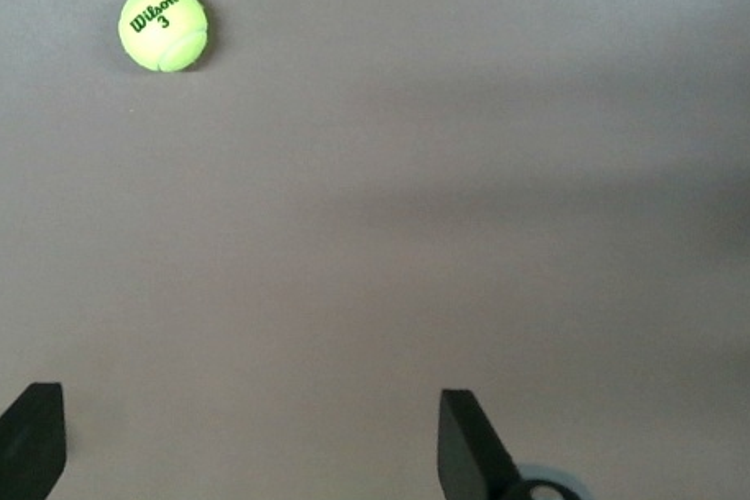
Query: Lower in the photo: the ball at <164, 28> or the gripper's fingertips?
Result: In the photo, the gripper's fingertips appear lower than the ball at <164, 28>.
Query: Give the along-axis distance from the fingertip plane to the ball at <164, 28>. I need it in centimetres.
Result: Estimated 33.2cm.
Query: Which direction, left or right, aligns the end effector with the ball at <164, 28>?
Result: My answer: left.
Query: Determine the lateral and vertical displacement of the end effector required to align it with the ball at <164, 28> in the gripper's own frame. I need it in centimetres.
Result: Go 8.7cm left and 15.2cm up.
